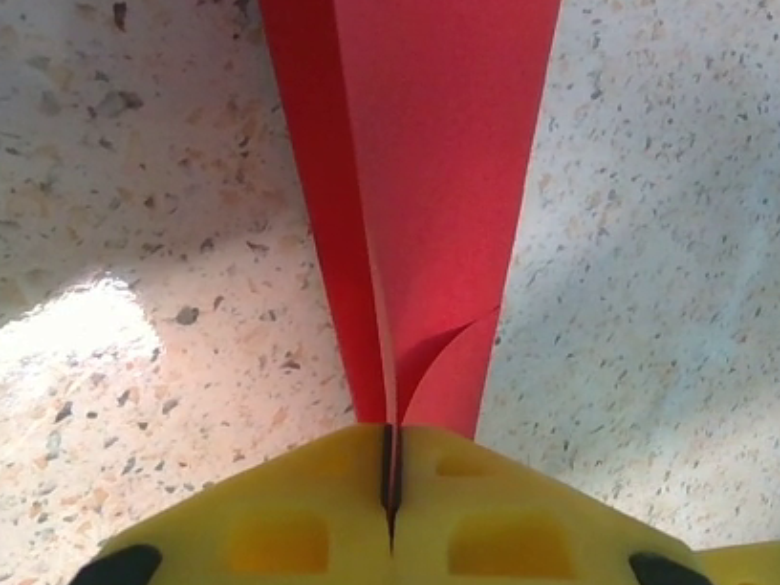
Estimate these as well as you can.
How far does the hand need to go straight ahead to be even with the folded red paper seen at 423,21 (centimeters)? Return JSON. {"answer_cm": 5.7}
